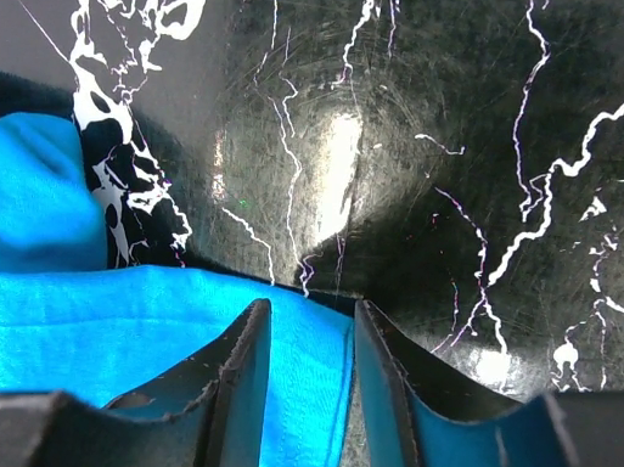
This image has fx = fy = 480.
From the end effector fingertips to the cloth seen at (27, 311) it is 9.0cm.
